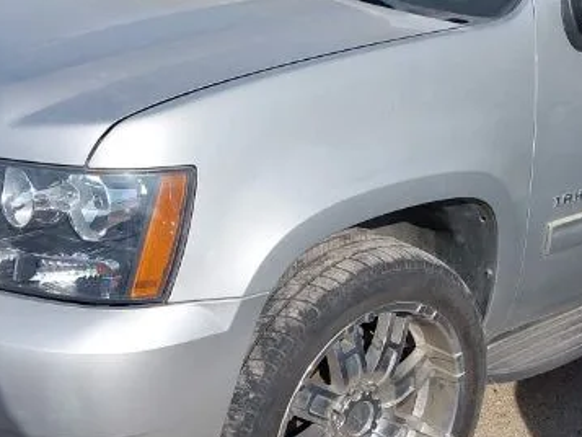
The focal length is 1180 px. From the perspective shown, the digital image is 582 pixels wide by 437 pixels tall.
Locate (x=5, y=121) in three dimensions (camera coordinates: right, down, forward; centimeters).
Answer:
(-60, -20, 249)

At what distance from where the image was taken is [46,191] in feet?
8.16

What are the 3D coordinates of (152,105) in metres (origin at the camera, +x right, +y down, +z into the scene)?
(-0.30, -0.24, 2.52)

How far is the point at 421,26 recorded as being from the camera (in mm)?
3137

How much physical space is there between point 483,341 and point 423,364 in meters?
0.18

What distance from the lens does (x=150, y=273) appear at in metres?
2.50

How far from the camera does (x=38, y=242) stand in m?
2.50

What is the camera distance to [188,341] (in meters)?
2.52

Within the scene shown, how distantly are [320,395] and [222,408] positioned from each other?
0.43m

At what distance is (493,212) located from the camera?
10.6 feet

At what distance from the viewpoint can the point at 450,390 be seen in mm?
3280

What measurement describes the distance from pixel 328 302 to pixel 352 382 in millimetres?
411

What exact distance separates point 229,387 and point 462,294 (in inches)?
31.0

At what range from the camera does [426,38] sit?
3032mm

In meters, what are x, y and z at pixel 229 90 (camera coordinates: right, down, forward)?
(-0.14, -0.28, 2.60)

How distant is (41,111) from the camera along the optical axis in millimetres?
2502

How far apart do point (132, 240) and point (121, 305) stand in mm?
139

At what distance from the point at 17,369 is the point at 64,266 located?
0.75 ft
